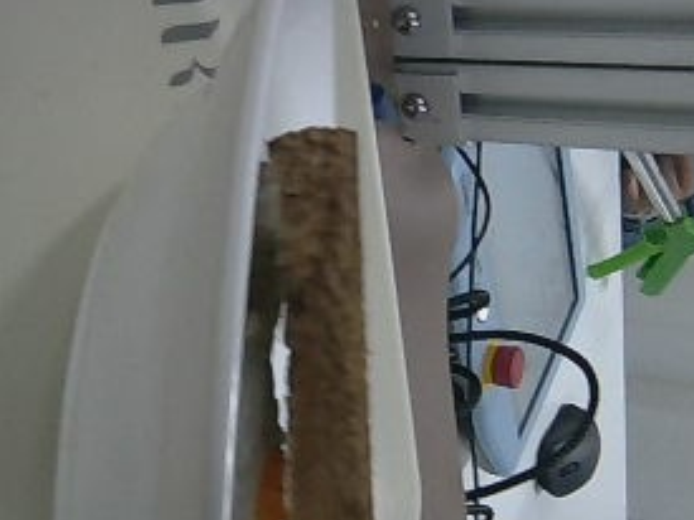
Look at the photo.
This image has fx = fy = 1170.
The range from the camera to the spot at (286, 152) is 6.2 inches.
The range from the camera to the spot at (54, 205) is 10.2 inches.
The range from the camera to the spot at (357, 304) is 6.1 inches.
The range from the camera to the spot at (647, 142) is 15.4 inches.
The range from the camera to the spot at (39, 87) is 9.8 inches.
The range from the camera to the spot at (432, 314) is 18.9 inches.
